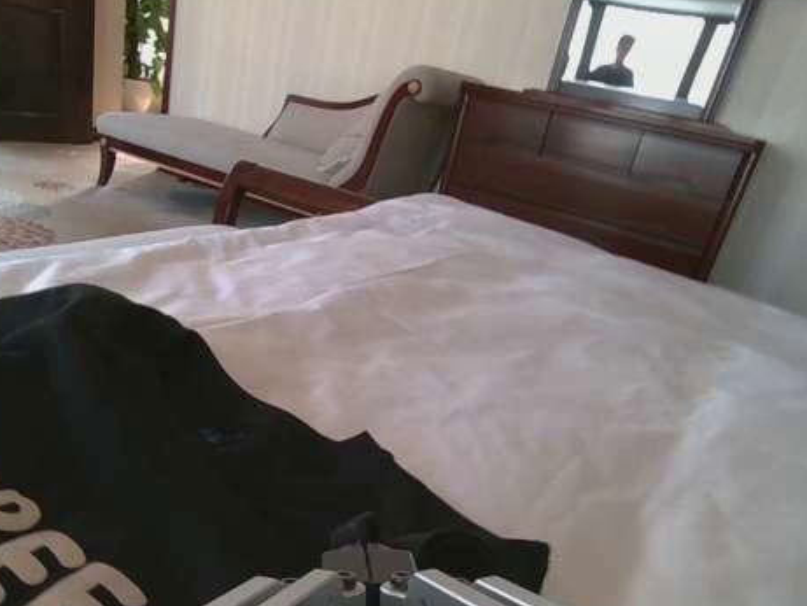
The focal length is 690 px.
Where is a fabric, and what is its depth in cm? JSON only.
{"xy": [690, 435], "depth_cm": 60.2}
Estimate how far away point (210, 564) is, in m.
0.357
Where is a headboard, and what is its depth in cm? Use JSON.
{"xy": [639, 184], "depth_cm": 257.4}
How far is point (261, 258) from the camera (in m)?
0.890
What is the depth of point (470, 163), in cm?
290.6
